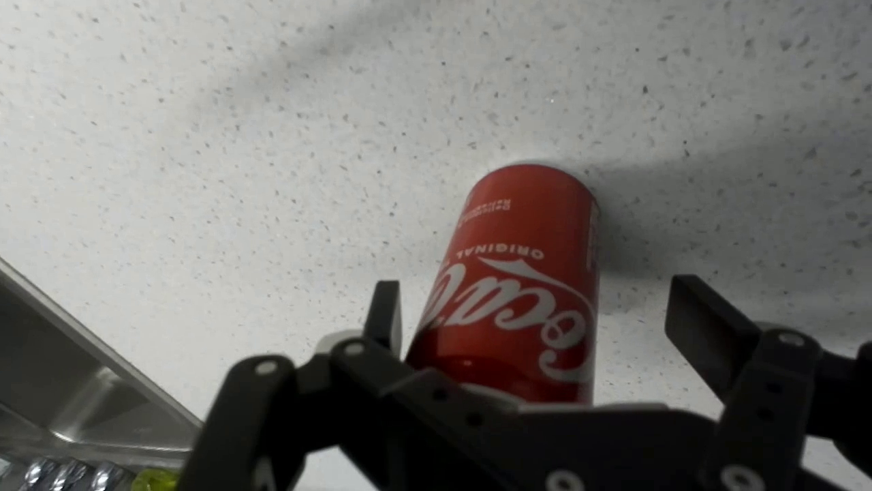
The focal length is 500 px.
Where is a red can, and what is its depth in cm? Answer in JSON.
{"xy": [507, 328], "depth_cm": 13.4}
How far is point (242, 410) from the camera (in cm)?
9.4
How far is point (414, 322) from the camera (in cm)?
28.6
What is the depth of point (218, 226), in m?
0.277
